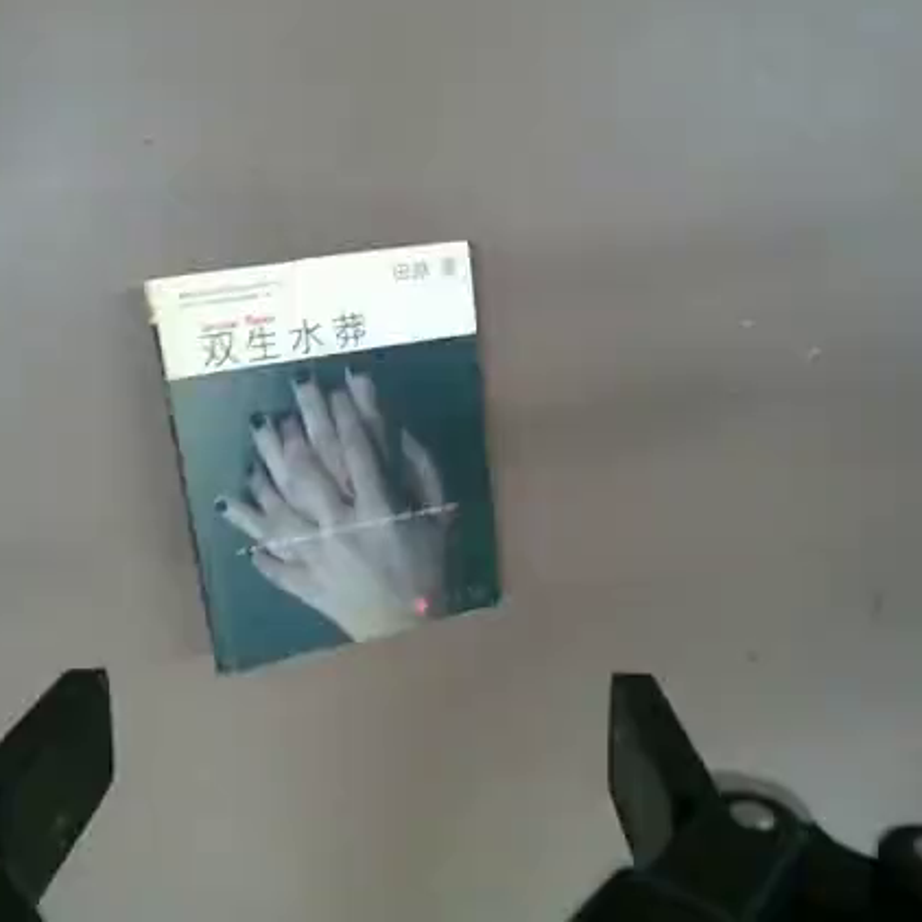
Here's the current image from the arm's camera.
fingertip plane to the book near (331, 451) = 30 cm
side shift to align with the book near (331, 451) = 4 cm left
